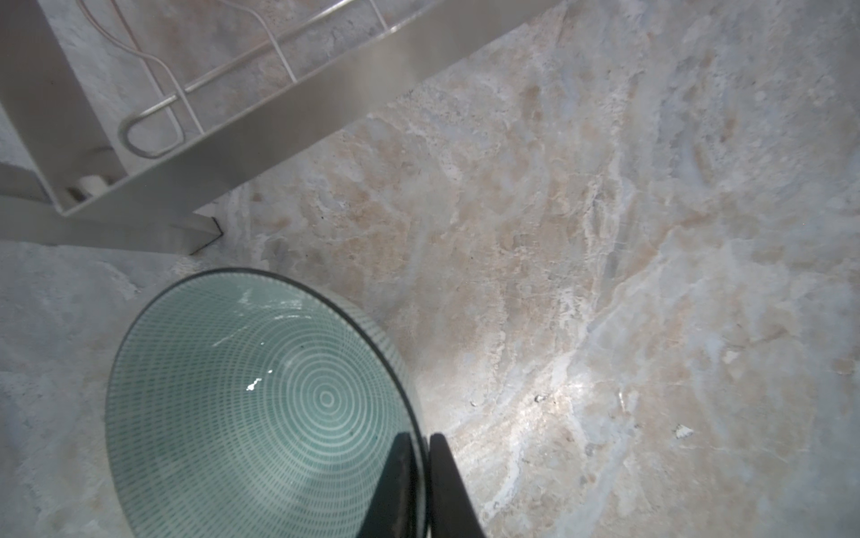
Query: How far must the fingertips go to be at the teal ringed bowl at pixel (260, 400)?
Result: roughly 8.1 centimeters
